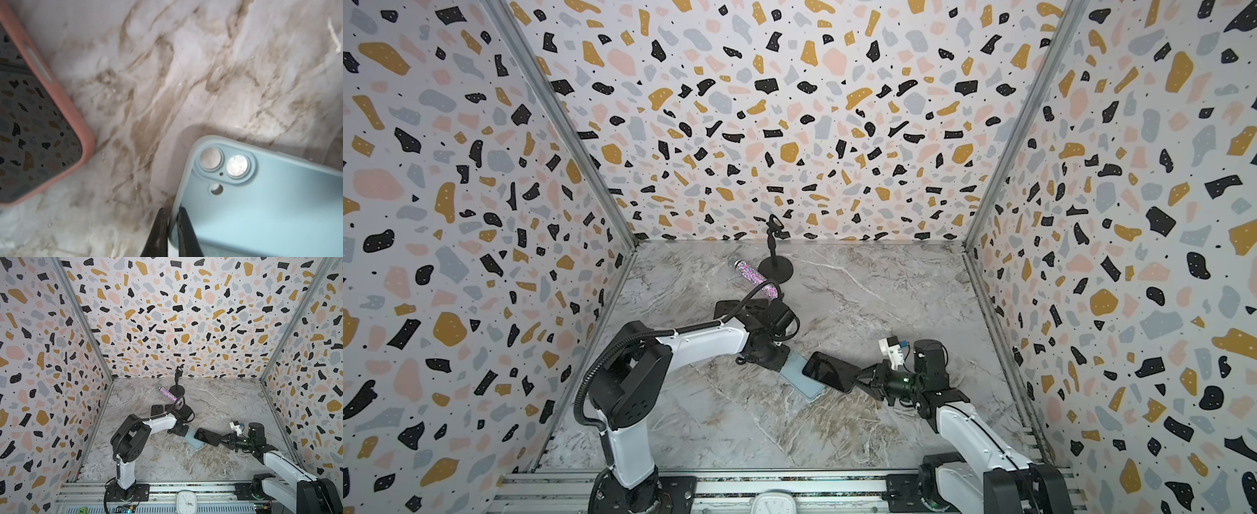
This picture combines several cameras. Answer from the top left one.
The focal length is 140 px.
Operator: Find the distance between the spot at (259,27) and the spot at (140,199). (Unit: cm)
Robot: 11.7
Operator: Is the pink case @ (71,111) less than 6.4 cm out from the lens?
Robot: nope
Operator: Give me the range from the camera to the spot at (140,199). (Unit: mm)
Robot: 96
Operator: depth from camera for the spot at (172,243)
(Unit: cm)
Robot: 9.8
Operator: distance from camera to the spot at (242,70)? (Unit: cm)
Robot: 8.1
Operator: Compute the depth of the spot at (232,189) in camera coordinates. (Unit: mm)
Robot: 92
